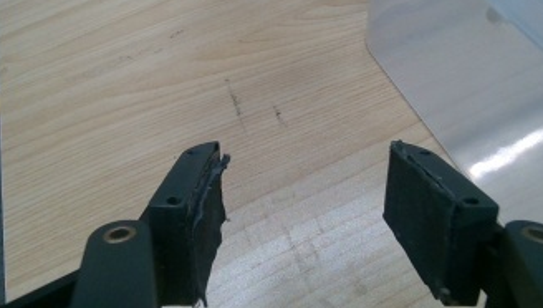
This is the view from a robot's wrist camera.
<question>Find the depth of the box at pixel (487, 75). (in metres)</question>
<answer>0.134 metres.</answer>
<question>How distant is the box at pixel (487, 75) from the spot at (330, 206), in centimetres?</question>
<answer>8.8 centimetres.</answer>
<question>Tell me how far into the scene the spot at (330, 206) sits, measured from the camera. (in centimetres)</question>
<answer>18.0 centimetres.</answer>
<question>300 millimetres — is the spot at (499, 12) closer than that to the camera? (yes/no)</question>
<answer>Yes.</answer>
